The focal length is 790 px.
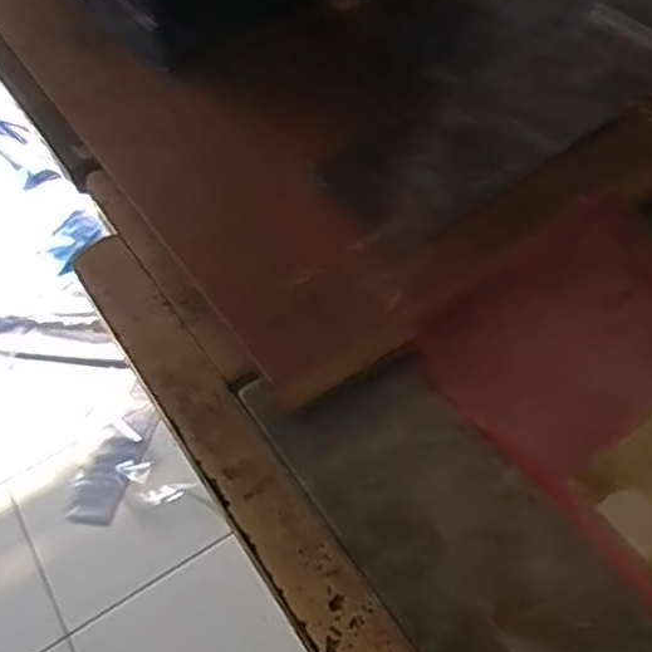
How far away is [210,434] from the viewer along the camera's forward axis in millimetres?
431

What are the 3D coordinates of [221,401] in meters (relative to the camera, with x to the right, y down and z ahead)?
(-0.056, 0.040, 0.444)

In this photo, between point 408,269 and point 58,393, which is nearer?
point 408,269

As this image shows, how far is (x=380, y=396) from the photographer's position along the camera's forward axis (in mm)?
427

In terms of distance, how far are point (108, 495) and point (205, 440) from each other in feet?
3.49

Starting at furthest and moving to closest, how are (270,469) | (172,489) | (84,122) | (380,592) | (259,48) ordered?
(172,489) → (259,48) → (84,122) → (270,469) → (380,592)

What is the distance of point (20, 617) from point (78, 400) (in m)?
0.40

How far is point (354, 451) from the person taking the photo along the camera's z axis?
0.41 m

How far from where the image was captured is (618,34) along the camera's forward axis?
2.005ft

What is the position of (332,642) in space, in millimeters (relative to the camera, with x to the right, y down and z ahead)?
(4, 137, 364)

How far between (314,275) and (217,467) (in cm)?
12.5

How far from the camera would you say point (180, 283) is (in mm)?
499

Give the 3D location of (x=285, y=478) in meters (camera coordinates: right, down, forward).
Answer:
(-0.019, 0.075, 0.410)

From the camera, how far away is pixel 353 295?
1.509 ft

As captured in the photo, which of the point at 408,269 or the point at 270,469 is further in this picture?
the point at 408,269

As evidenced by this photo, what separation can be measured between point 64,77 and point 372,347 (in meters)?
0.37

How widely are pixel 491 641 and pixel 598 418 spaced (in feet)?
0.41

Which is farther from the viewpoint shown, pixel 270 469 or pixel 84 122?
pixel 84 122

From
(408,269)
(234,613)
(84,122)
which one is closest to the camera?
(408,269)

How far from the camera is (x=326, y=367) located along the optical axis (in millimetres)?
438

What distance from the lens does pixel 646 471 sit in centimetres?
39.2

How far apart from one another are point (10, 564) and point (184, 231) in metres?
1.01

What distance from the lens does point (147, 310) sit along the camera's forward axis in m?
0.49
